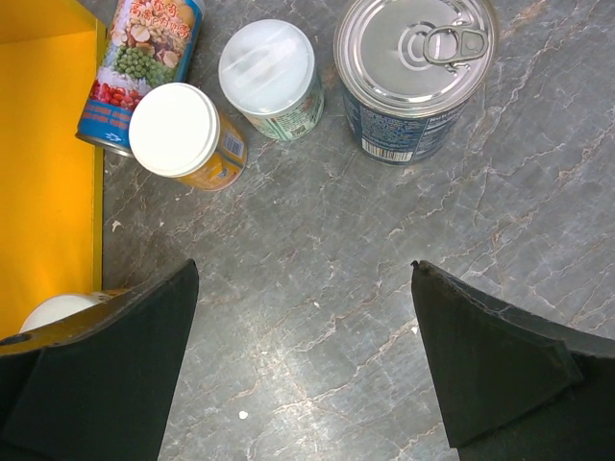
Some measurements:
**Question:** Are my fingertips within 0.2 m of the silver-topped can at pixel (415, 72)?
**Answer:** yes

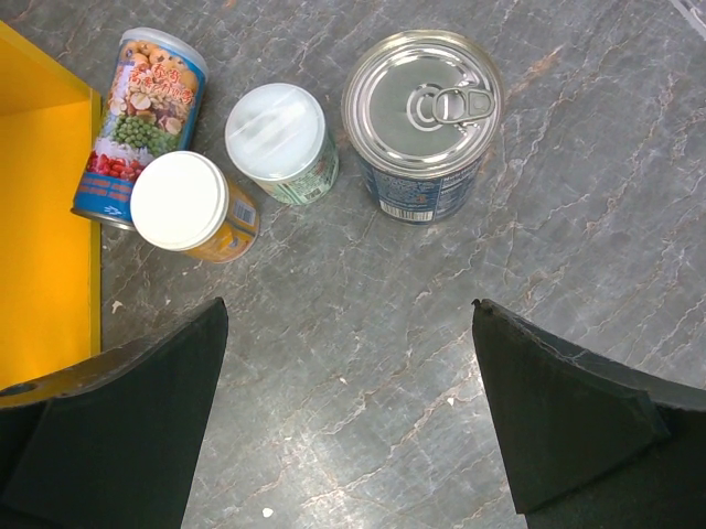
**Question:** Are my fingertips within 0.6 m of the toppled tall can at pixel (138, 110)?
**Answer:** yes

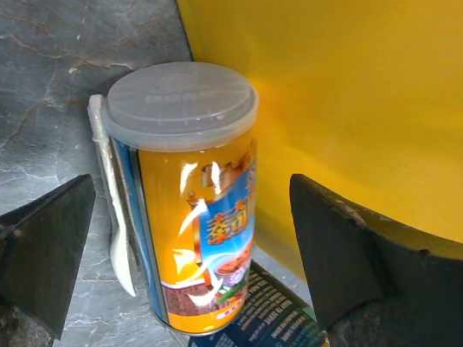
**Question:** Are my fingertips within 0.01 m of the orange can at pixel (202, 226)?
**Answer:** no

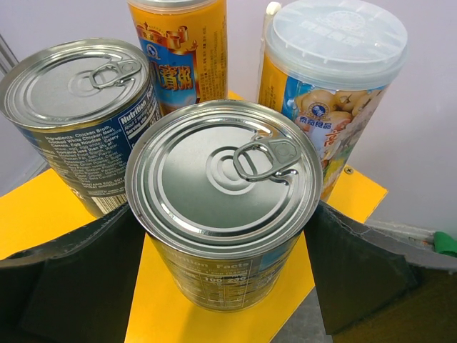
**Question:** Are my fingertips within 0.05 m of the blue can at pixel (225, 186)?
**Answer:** yes

